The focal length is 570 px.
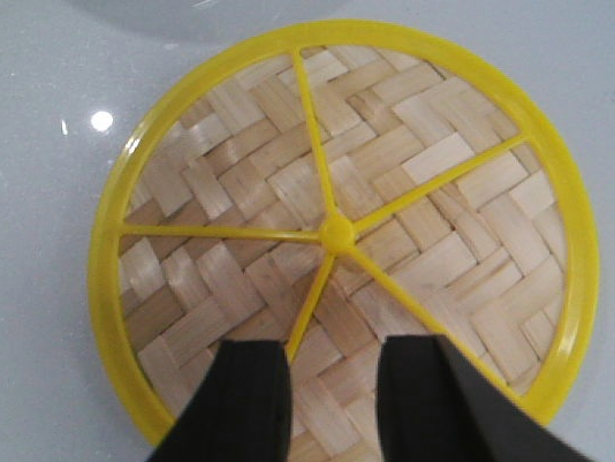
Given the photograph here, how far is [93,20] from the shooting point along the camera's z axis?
0.298 m

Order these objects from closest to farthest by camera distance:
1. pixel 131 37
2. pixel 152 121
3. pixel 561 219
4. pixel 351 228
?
pixel 351 228, pixel 561 219, pixel 152 121, pixel 131 37

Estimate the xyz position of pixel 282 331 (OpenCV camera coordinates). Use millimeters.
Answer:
(-10, 39, 224)

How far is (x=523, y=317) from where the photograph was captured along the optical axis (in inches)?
9.06

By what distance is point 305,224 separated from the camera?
0.229 m

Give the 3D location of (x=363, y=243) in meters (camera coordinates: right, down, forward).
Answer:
(0.022, 0.005, 0.225)

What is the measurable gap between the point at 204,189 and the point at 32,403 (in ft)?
0.404

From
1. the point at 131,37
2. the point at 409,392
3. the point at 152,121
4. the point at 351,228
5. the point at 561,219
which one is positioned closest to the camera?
the point at 409,392

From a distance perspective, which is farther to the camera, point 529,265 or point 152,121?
point 152,121

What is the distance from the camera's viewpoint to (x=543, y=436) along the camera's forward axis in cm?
7.8

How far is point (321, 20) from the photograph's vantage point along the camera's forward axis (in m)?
0.291

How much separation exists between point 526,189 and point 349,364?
106mm

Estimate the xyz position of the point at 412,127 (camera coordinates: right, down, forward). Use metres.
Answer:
(0.045, -0.045, 0.243)

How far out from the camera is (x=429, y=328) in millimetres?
223

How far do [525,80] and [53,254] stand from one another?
9.58 inches

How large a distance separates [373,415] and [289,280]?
6.2cm

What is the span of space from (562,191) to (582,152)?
4.0 centimetres

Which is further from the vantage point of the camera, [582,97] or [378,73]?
[582,97]

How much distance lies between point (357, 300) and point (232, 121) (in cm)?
9.7

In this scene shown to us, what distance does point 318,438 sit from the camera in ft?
0.733

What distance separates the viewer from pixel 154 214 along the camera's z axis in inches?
9.74

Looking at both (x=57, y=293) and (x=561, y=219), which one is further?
(x=57, y=293)

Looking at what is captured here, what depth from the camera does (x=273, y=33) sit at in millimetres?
268
